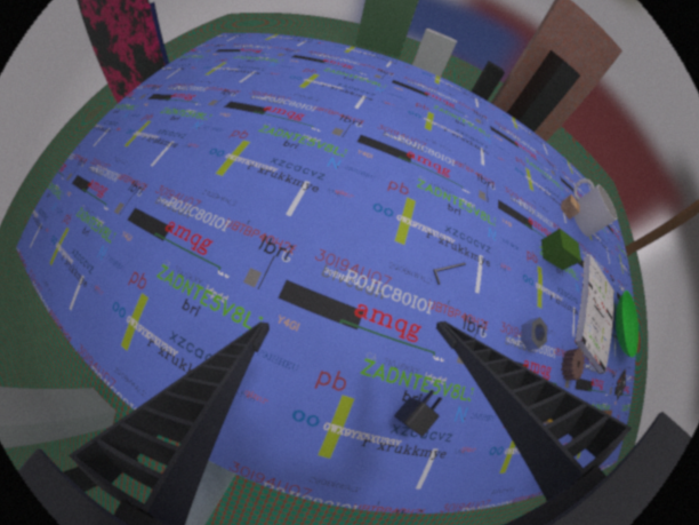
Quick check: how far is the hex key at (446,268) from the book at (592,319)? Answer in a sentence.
The distance is about 0.352 metres.
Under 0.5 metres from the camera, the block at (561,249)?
yes
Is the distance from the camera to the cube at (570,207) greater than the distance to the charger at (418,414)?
yes
